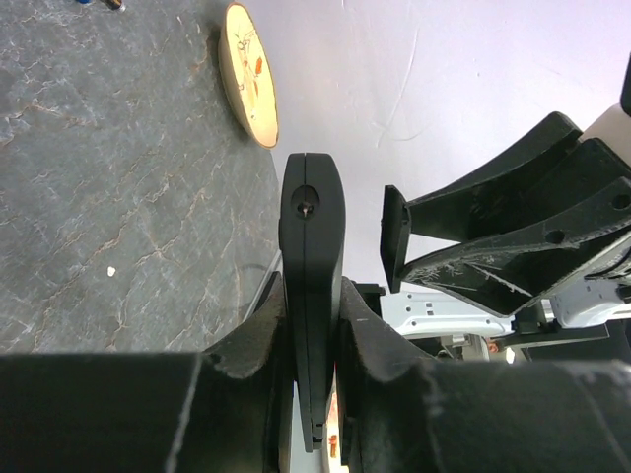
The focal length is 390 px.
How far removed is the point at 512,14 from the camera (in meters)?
0.600

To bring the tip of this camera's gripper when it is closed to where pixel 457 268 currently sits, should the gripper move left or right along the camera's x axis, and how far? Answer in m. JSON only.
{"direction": "right", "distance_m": 0.079}

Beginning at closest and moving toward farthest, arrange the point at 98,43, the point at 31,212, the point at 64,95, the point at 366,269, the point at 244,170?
the point at 31,212 < the point at 64,95 < the point at 98,43 < the point at 244,170 < the point at 366,269

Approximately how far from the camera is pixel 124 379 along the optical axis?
32 millimetres

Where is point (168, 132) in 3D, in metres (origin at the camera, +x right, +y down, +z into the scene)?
(-0.137, -0.093, 0.343)

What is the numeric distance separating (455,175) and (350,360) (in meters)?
0.692

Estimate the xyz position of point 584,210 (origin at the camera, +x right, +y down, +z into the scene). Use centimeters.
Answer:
(13.3, -1.4, 19.4)

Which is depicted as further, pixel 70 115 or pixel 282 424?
pixel 70 115

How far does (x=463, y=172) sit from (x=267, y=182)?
0.361 m

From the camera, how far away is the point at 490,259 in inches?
8.44

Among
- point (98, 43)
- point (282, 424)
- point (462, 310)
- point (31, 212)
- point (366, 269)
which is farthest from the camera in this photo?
point (366, 269)

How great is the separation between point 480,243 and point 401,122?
521mm

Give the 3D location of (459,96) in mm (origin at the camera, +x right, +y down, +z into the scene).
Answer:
(236, -242, 657)

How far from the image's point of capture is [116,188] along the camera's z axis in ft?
0.873

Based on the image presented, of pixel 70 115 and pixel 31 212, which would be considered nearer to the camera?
pixel 31 212

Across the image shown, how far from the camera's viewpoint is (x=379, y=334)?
0.093 metres

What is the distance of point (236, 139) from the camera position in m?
0.515

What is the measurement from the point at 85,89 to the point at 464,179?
0.819 ft

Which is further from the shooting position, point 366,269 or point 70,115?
point 366,269

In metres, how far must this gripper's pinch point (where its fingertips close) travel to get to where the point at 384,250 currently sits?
0.083

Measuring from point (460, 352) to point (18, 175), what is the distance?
3.698ft

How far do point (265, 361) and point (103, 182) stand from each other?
0.757ft

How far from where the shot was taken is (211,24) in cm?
48.4

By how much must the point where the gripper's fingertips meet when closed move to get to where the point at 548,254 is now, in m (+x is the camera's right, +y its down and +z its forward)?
(0.130, -0.010, 0.066)

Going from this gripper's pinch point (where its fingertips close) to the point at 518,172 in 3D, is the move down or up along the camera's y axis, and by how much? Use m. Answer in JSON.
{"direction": "up", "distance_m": 0.058}

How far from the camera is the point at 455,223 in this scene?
253mm

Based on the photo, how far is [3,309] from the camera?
0.177 meters
